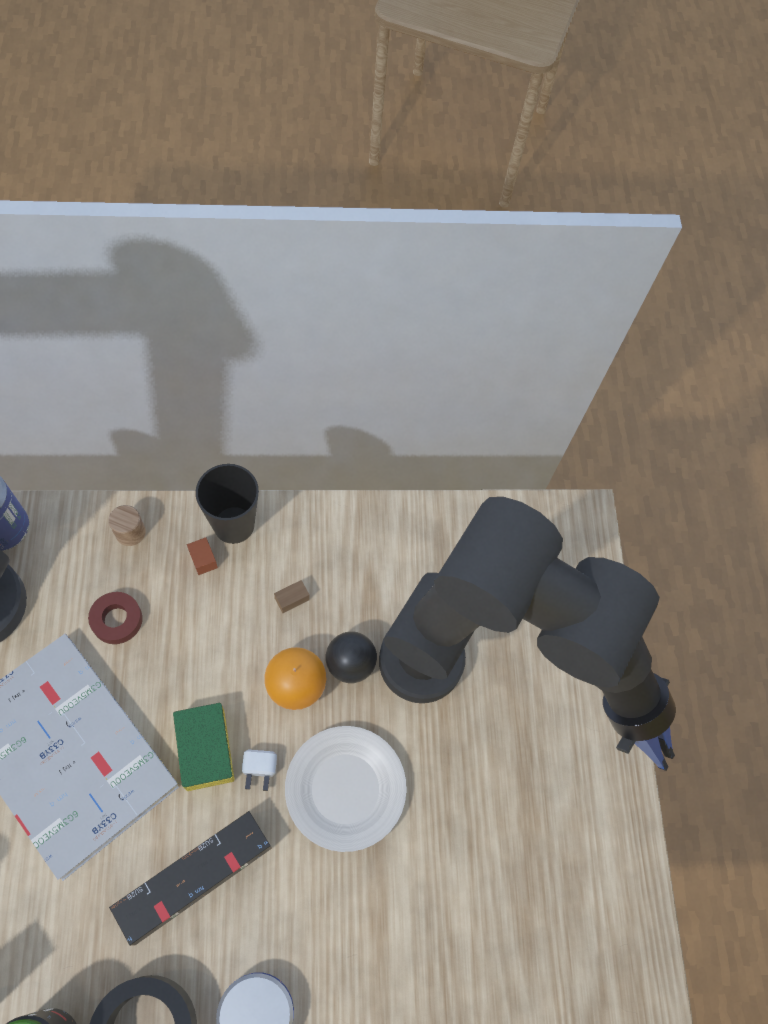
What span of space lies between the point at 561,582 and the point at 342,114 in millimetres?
2163

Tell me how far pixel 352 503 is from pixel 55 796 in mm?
541

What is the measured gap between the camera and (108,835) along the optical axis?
3.580 feet

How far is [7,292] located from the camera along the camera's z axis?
1.193 m

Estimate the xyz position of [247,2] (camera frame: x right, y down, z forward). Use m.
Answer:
(-0.413, -1.542, 2.782)

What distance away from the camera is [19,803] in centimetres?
109.9

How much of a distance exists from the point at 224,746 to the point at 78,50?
232.8 centimetres

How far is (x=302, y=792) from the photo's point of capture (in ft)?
3.739

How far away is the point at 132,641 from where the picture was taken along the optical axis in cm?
121.4

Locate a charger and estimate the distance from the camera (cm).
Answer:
(259, 766), 113.4 cm

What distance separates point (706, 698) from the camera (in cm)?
198.2

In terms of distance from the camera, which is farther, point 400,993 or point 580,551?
point 580,551

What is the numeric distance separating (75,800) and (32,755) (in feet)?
0.258

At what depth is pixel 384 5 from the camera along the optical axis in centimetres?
214.2

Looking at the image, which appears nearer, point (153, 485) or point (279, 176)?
point (153, 485)

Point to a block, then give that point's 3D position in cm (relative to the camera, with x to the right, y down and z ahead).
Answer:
(291,596), at (-12.4, 11.3, 123.0)

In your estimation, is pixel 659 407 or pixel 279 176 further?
pixel 279 176

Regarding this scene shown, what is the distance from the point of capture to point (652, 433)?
2248mm

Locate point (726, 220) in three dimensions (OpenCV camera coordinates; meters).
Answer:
(0.950, -0.808, 2.549)
